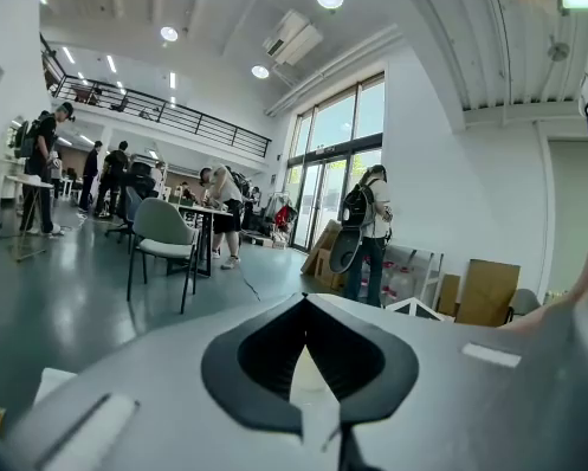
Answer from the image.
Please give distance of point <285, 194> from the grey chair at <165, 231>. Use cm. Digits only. 393.0
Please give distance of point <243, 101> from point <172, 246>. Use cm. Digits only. 610.0
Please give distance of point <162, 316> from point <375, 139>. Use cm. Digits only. 395.1
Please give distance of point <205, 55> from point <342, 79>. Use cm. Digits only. 463.3
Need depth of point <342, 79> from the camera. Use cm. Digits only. 329.7
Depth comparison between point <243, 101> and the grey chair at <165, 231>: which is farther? point <243, 101>
